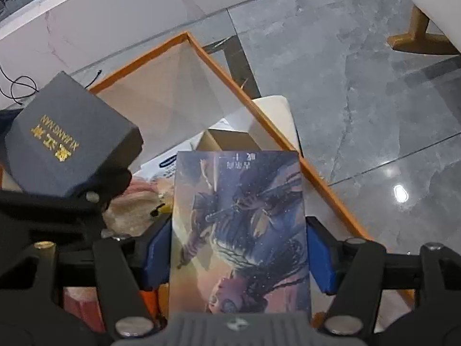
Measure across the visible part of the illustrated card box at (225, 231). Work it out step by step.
Actual size ≈ 4.8 cm
Edges: (173, 231), (306, 233)
Apparent size = √((306 - 173)² + (233 - 231)²) = 133 px
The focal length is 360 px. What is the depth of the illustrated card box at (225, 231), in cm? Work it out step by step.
Depth = focal length × actual size / apparent size = 360 × 4.8 / 133 = 13.0 cm
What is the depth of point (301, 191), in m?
0.13
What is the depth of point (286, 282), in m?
0.12
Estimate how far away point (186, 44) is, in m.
0.29
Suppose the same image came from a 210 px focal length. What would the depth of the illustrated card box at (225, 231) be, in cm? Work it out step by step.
Depth = focal length × actual size / apparent size = 210 × 4.8 / 133 = 7.6 cm
